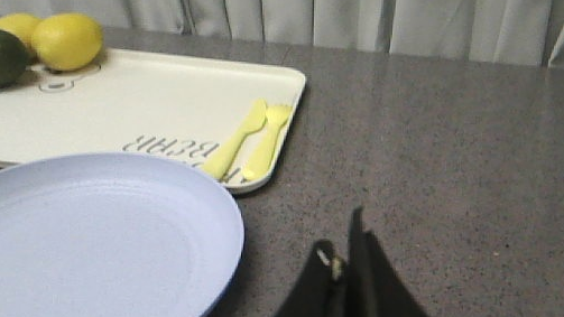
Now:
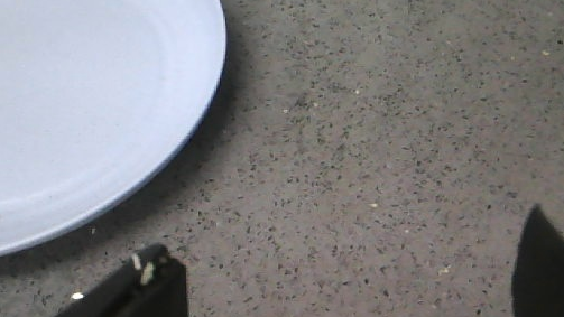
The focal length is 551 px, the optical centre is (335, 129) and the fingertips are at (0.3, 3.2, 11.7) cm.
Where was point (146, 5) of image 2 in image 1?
[181, 219]
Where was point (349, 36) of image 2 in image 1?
[338, 240]
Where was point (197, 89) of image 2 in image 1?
[217, 278]
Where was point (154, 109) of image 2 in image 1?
[181, 294]
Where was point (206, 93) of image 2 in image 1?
[223, 280]
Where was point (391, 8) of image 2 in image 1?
[372, 221]
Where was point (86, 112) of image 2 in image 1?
[127, 297]
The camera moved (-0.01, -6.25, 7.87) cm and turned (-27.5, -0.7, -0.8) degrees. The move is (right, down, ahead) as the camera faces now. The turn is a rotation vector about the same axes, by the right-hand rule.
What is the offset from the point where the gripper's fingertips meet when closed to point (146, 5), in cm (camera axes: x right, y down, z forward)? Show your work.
Match in image 1: (181, 219)
Lens distortion: small
Corrected for the turn = (181, 219) rotated by (27.5, 0.7, 0.8) degrees = (183, -55)
Disparity in y = -55 - 5 = -60 px
Pixels from centre = -55 - 129 = -184 px
Depth = (focal length * move down - pixels from centre * move ahead) / disparity = (551 * (-6.25) - (-184) * 7.87) / (-60) = (-3443.75 - (-1448.08)) / (-60) = -1995.67 / (-60) = 33.3 cm
Right of the camera = (x - centre x) * depth / focal length = (146 - 335) * 33.3 / 551 = -11.4 cm
Down from the camera = (y - centre y) * depth / focal length = (5 - 129) * 33.3 / 551 = -7.5 cm
From the fingertips = (right, down, depth) - fingertips = (-11.4, -7.5, 33.3) - (0.3, 3.2, 11.7) = (-11.7, -10.7, 21.6) cm
If I closed now, would that point be between the fingertips? no
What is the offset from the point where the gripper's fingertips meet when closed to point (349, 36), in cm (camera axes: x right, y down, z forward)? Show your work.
Match in image 1: (338, 240)
Lens distortion: small
Corrected for the turn = (338, 240) rotated by (27.5, 0.7, 0.8) degrees = (345, -30)
Disparity in y = -30 - 36 = -66 px
Pixels from centre = -30 - 129 = -159 px
Depth = (focal length * move down - pixels from centre * move ahead) / disparity = (551 * (-6.25) - (-159) * 7.87) / (-66) = (-3443.75 - (-1251.33)) / (-66) = -2192.42 / (-66) = 33.2 cm
Right of the camera = (x - centre x) * depth / focal length = (349 - 335) * 33.2 / 551 = 0.8 cm
Down from the camera = (y - centre y) * depth / focal length = (36 - 129) * 33.2 / 551 = -5.6 cm
From the fingertips = (right, down, depth) - fingertips = (0.8, -5.6, 33.2) - (0.3, 3.2, 11.7) = (0.5, -8.8, 21.5) cm
If I closed now, would that point be between the fingertips? no
